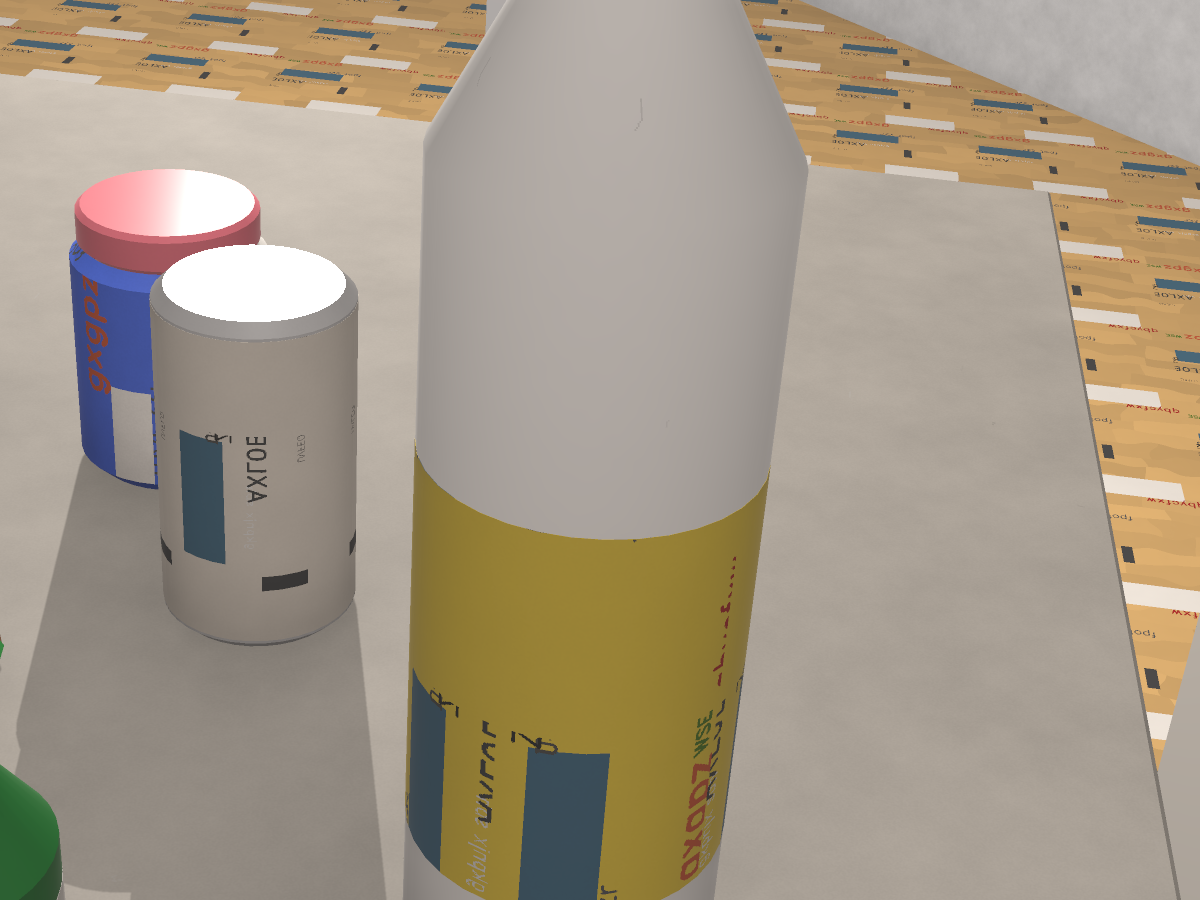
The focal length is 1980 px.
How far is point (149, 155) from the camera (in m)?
1.040
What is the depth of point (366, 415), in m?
0.814
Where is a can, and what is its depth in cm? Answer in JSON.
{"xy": [256, 441], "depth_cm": 62.6}
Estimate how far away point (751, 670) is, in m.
0.678
